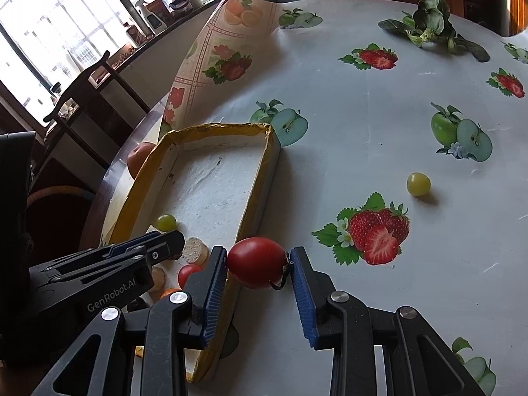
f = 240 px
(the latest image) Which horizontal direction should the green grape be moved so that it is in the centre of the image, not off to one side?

left

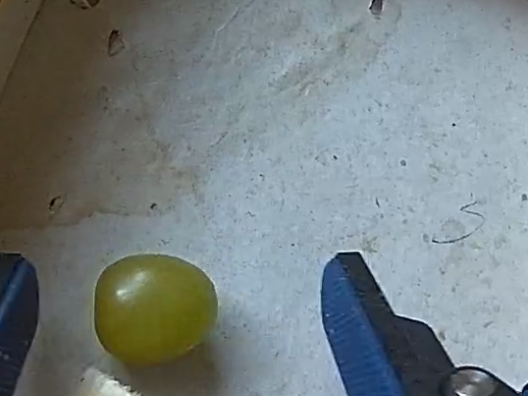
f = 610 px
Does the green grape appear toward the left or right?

left

